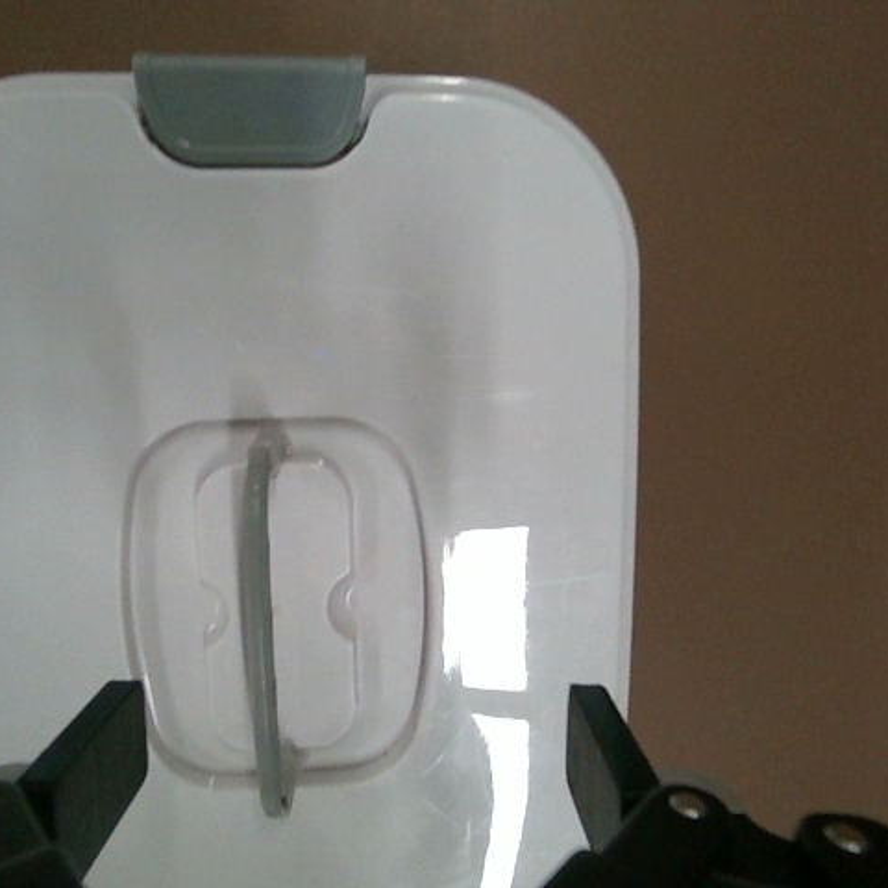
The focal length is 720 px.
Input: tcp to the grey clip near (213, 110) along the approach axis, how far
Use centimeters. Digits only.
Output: 4.8
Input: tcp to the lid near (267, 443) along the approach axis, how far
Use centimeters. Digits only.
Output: 6.5
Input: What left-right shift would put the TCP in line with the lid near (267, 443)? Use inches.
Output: 1.2 to the left
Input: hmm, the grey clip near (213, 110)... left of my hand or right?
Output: left
